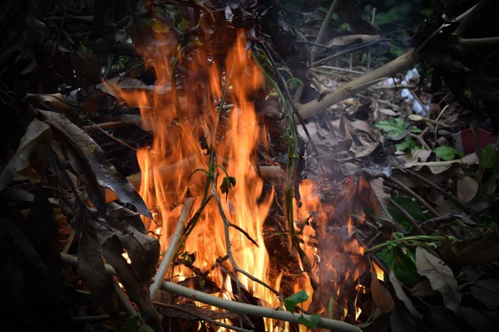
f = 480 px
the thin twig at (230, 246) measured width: 8 mm.
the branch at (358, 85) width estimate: 28 mm.
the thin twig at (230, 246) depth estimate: 763 mm.
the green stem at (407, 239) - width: 5 mm.
